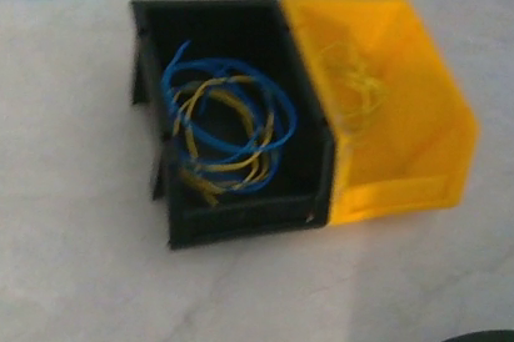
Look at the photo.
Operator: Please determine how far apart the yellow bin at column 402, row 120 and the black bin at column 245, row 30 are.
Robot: roughly 16.0 cm
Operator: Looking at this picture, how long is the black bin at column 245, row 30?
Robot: roughly 17.9 cm
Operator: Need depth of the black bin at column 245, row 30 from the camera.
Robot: roughly 39.4 cm
